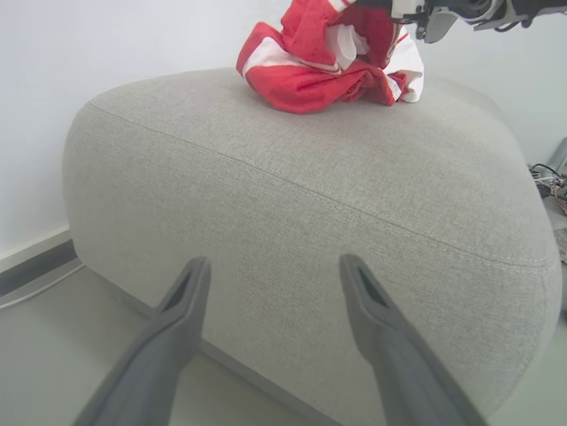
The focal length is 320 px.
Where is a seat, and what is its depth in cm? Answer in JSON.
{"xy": [288, 206], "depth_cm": 27.7}
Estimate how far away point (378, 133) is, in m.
0.336
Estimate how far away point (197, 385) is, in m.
0.463
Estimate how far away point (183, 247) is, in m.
0.332
